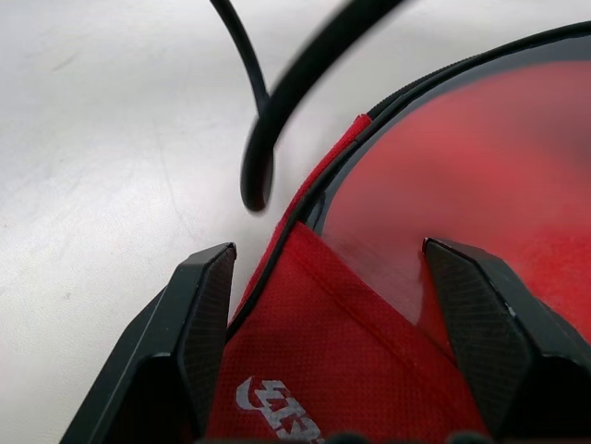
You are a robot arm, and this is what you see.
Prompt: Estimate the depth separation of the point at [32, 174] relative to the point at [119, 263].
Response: around 3.0 centimetres

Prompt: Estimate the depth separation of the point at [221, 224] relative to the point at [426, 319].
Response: around 3.6 centimetres

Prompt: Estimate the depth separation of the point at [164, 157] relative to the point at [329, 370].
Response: around 6.8 centimetres

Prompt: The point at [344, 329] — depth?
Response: around 9.1 centimetres

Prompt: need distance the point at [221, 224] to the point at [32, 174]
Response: around 9.7 centimetres

